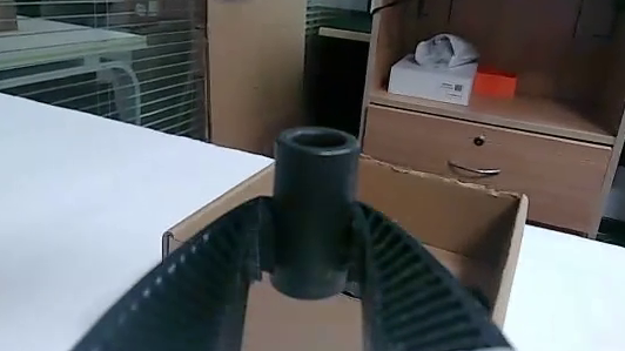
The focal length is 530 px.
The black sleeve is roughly 0.018 meters across.
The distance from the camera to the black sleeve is 0.117 meters.
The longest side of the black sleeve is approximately 0.041 meters.
